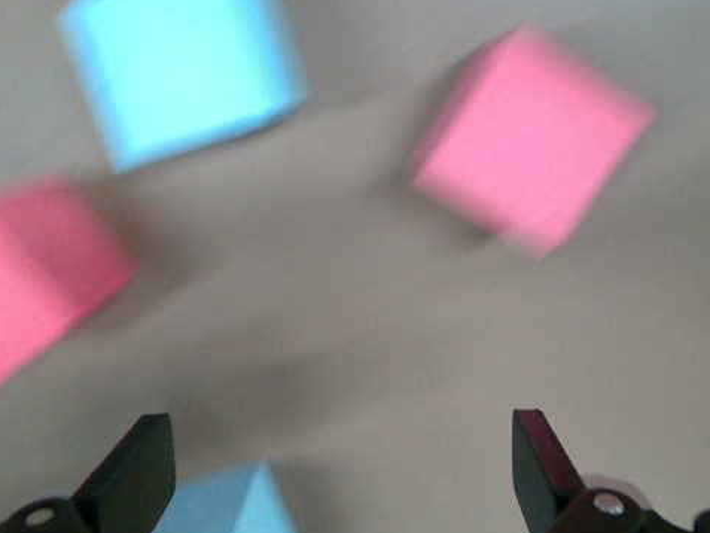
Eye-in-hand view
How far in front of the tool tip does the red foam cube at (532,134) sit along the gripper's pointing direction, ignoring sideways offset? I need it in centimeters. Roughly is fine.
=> Roughly 6 centimeters ahead of the tips.
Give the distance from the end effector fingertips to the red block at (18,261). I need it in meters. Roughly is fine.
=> 0.15 meters, roughly.
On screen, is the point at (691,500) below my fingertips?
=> Yes.
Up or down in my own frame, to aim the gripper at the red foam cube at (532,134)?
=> To aim directly at the red foam cube at (532,134), the end effector must shift, in its own frame, up.
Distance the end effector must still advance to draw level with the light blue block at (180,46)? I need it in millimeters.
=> I'd say 55 millimeters.
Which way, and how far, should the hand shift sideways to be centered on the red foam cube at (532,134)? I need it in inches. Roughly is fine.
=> Something like 3 inches to the right.
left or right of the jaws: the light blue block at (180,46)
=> Left, as far as I can tell.
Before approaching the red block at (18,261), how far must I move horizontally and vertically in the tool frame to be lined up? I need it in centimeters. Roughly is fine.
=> To center the red block at (18,261) on the tool axis, the gripper moves 13 centimeters to the left and 3 centimeters up.
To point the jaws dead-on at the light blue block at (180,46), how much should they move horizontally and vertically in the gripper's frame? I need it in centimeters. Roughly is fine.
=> You'd move 6 centimeters to the left and 11 centimeters up.
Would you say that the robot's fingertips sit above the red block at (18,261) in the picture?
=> No.
